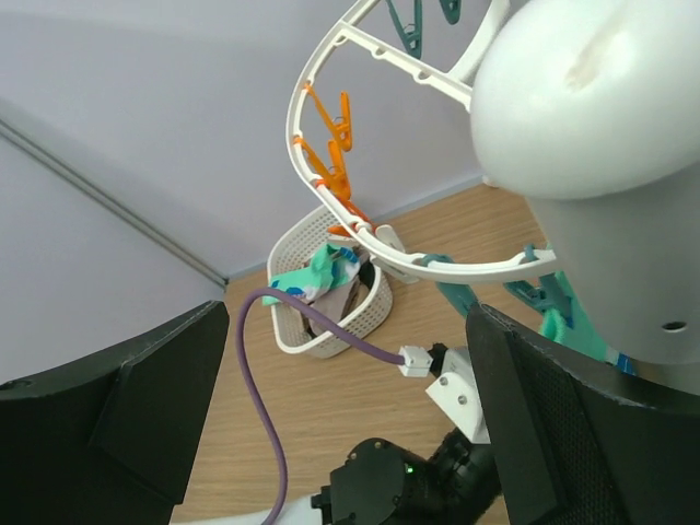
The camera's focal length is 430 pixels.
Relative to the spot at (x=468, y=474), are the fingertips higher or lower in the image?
higher

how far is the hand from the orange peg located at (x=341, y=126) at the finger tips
30.8 cm

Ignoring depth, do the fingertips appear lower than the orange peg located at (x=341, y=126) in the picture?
yes

